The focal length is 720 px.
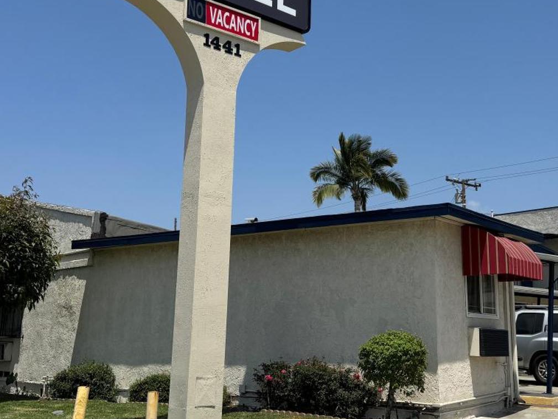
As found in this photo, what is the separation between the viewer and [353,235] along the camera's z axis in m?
13.7

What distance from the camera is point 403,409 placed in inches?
489

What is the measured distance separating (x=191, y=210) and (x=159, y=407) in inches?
202

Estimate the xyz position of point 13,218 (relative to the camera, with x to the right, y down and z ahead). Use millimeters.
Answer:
(-5949, 184, 17062)

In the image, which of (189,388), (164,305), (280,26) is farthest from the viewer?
(164,305)

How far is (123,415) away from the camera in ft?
44.7

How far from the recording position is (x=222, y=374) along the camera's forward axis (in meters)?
11.2

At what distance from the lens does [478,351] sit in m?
13.4

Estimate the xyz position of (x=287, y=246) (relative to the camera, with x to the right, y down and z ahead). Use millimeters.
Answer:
(186, 739, 14755)

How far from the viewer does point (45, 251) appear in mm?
17353

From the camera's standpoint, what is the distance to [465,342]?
13.3 m

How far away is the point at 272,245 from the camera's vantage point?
14992 millimetres

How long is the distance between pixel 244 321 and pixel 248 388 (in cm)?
133

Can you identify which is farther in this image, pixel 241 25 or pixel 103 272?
pixel 103 272

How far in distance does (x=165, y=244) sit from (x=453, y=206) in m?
7.19

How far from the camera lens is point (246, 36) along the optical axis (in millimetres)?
12192

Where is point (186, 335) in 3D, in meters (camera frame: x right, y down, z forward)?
(-1.35, 1.87, 11.01)

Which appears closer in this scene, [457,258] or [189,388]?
[189,388]

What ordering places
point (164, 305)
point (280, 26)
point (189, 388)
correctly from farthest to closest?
point (164, 305) → point (280, 26) → point (189, 388)

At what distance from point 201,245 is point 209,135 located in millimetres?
1728

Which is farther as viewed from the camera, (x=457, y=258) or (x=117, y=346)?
(x=117, y=346)

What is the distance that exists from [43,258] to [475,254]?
32.6ft

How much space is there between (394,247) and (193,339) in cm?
416
